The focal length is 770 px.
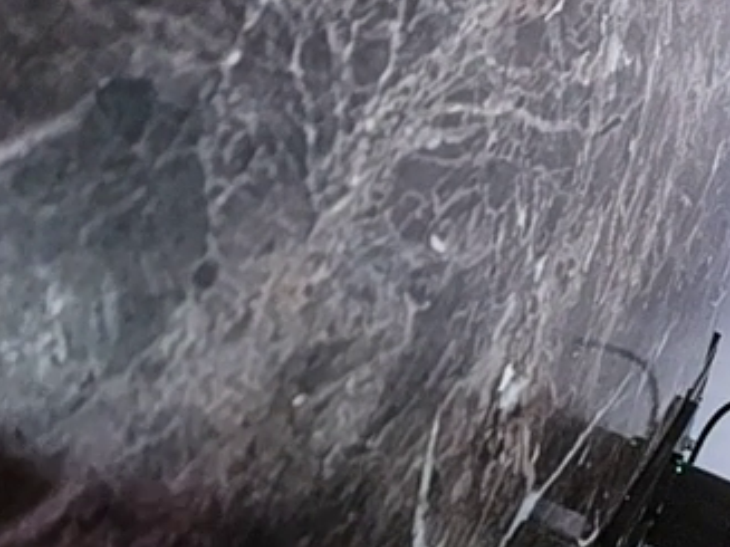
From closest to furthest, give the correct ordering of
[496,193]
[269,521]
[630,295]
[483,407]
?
[269,521], [496,193], [483,407], [630,295]

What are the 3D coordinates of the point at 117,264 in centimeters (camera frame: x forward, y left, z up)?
(6.6, 2.2, 0.1)

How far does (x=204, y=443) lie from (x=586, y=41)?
11.1 cm

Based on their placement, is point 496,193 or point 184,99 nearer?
point 184,99

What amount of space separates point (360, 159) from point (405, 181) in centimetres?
1.2

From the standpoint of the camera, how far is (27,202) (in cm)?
5.6

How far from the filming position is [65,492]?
0.068m

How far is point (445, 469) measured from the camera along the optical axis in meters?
0.151

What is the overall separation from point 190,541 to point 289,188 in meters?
0.044

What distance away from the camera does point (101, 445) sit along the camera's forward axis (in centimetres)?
7.1

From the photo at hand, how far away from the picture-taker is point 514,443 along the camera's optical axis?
7.31 inches

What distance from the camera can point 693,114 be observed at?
26.1cm

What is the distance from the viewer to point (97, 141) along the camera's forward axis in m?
0.060

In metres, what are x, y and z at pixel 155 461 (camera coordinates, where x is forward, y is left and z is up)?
(0.078, 0.022, -0.020)

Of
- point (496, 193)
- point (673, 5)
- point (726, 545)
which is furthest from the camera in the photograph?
point (726, 545)

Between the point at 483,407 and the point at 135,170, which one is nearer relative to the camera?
the point at 135,170

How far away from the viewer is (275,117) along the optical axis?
3.08 inches

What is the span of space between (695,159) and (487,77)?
0.205 m

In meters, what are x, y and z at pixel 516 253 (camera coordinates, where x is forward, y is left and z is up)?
(0.147, -0.029, 0.004)

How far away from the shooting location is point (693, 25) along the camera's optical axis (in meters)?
0.225

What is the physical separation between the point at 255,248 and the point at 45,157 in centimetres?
2.9

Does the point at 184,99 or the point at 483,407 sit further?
the point at 483,407

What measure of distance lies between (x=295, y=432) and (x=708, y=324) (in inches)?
18.86
